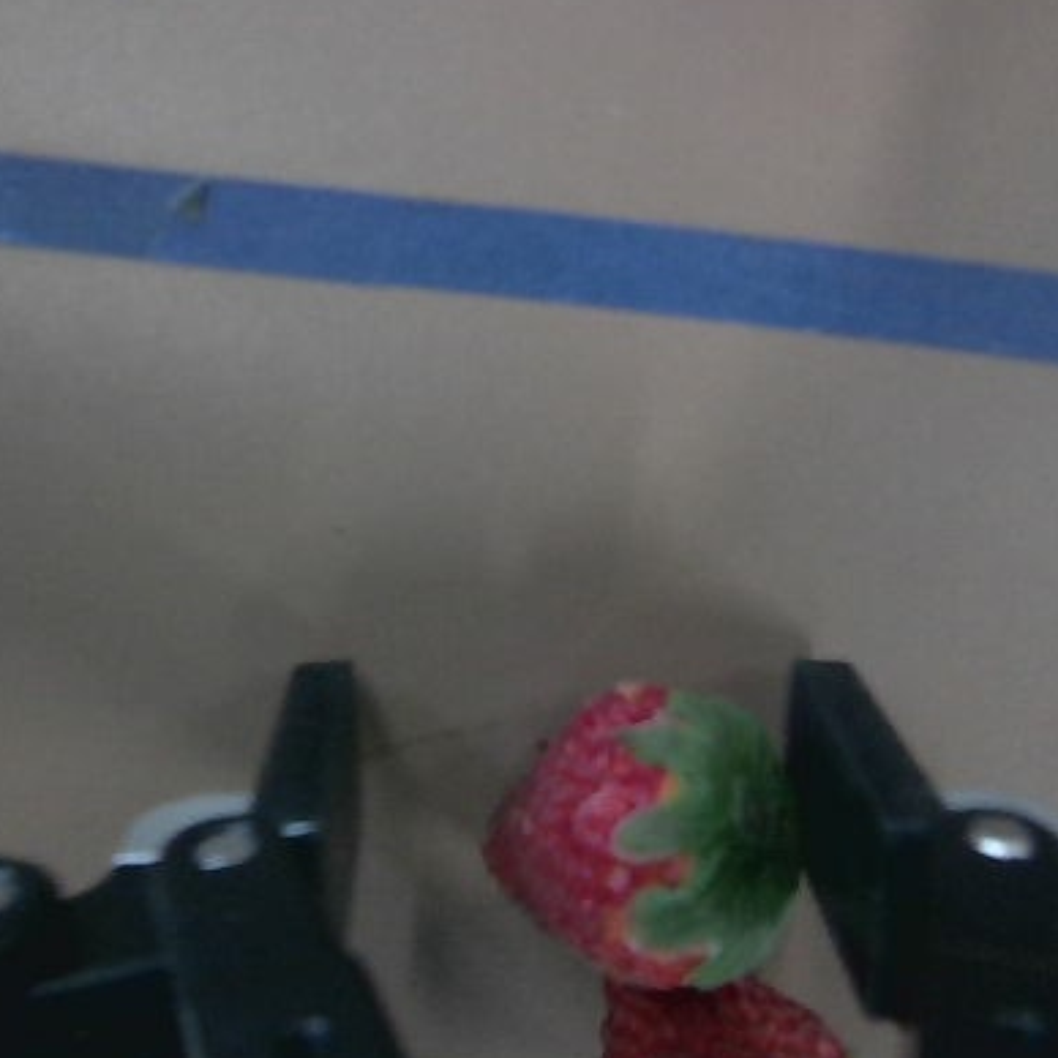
how wide the strawberry at pixel column 644, row 838 is? 2.9 cm wide.
Along the viewing direction, how far away is the strawberry at pixel column 644, row 838? 12.7 cm or so.
